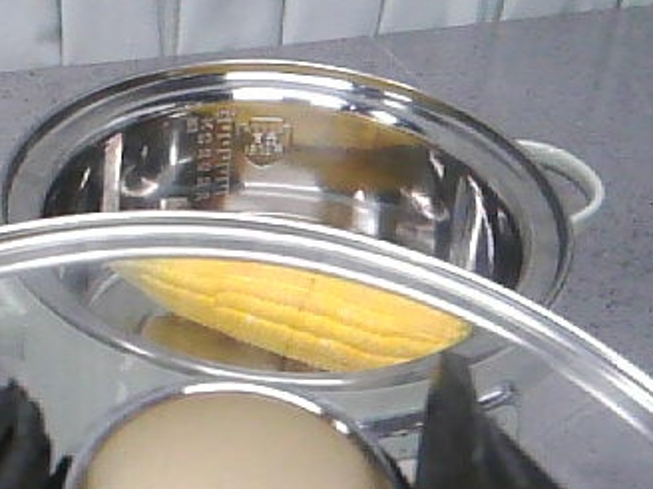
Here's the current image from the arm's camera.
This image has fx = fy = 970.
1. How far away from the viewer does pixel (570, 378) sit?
193mm.
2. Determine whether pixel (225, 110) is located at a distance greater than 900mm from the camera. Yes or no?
No.
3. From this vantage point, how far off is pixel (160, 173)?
469mm.
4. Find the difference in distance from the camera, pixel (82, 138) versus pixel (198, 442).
322mm.
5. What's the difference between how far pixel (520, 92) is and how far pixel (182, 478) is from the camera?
703mm.
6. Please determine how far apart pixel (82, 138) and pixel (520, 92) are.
468mm.
